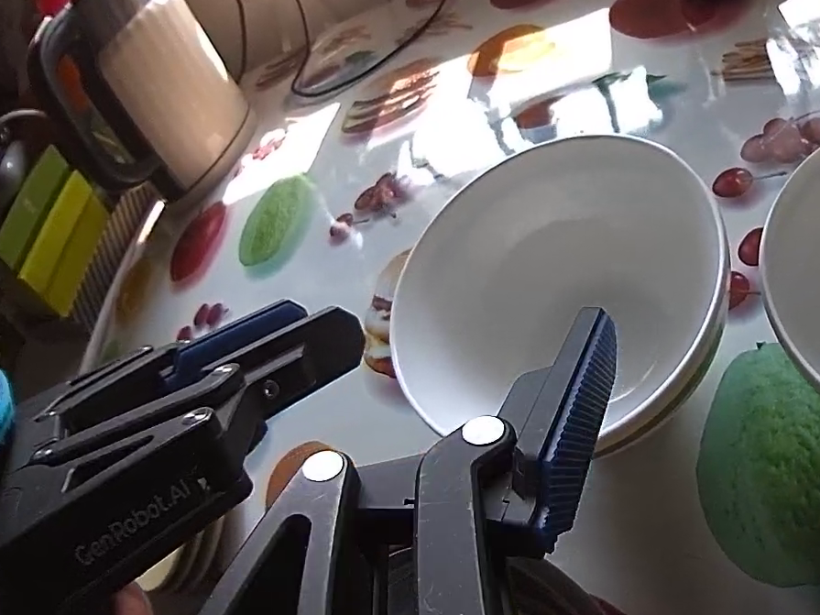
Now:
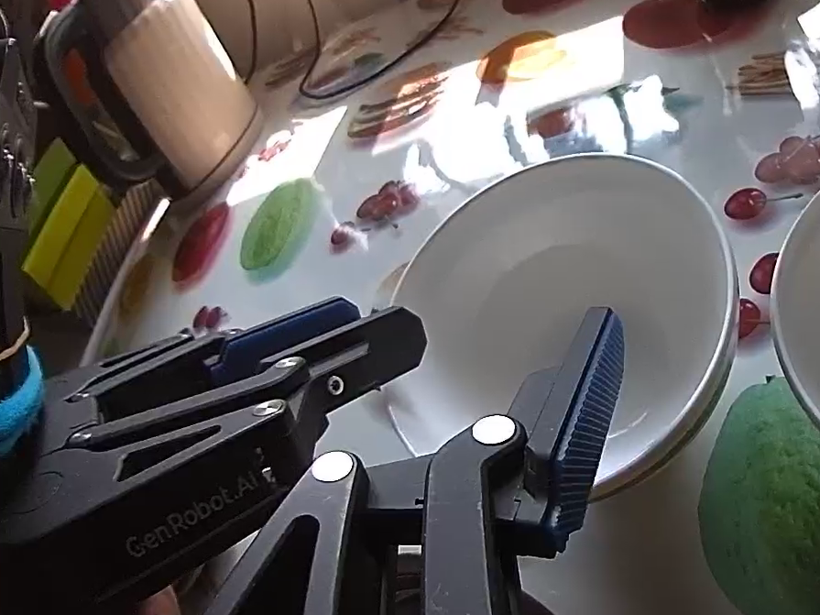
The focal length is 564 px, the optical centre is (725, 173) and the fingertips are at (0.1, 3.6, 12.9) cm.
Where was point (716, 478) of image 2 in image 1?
[712, 441]
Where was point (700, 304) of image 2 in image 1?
[691, 276]
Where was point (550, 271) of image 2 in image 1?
[548, 246]
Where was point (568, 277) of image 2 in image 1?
[565, 250]
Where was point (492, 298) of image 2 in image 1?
[494, 273]
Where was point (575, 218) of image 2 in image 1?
[571, 198]
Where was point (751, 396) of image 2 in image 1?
[743, 362]
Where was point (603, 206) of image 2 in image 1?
[598, 186]
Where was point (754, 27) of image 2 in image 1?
[737, 16]
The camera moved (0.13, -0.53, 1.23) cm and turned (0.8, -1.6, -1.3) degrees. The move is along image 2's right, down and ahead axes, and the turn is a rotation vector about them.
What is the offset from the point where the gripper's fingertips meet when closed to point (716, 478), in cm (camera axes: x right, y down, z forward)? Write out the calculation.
Same point in image 1: (712, 441)
Lens distortion: too large to triangulate
Estimated depth ≈ 16.9 cm
Right of the camera ≈ -0.3 cm
Down from the camera ≈ 10.2 cm
From the fingertips = (right, down, depth) - fingertips = (-0.3, 10.2, 16.9) - (0.1, 3.6, 12.9) = (-0.4, 6.6, 4.0) cm
Between the fingers? no
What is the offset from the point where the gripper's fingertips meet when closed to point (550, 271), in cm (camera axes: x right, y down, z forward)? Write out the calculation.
Same point in image 1: (548, 246)
Lens distortion: too large to triangulate
Estimated depth ≈ 16.7 cm
Right of the camera ≈ -5.4 cm
Down from the camera ≈ 3.0 cm
From the fingertips = (right, down, depth) - fingertips = (-5.4, 3.0, 16.7) - (0.1, 3.6, 12.9) = (-5.5, -0.6, 3.8) cm
Between the fingers? no
